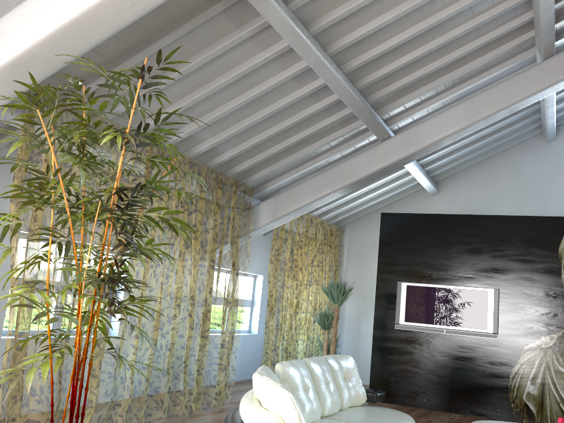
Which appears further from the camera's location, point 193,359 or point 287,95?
point 193,359

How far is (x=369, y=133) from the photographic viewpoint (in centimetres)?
726

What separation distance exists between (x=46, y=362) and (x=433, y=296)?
5.94 m

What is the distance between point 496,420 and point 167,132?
607 centimetres

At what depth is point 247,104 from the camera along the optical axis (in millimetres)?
5763

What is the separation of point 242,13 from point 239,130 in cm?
171

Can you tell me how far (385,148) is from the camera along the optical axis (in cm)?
694

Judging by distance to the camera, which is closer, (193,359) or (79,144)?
(79,144)

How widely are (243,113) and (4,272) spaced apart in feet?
8.54

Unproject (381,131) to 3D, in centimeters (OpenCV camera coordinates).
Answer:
(115, -92, 674)

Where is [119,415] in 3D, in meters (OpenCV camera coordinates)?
(-2.25, 2.82, 8.36)

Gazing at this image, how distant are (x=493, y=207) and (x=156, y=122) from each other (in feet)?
24.4

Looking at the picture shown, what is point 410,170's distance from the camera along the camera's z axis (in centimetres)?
831

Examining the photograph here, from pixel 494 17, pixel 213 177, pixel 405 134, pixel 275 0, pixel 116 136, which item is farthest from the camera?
pixel 213 177

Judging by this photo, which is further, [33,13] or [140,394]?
[140,394]

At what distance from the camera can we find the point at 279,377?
12.9 ft

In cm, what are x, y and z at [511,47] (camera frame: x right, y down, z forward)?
(250, -178, 630)

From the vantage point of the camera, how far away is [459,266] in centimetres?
789

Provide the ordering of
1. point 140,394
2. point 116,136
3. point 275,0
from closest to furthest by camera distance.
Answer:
1. point 116,136
2. point 275,0
3. point 140,394

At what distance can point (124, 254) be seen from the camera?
3361 mm

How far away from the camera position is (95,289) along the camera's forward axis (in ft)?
10.8

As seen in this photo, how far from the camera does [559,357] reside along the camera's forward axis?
7.20 metres

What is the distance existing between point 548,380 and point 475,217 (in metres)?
2.21
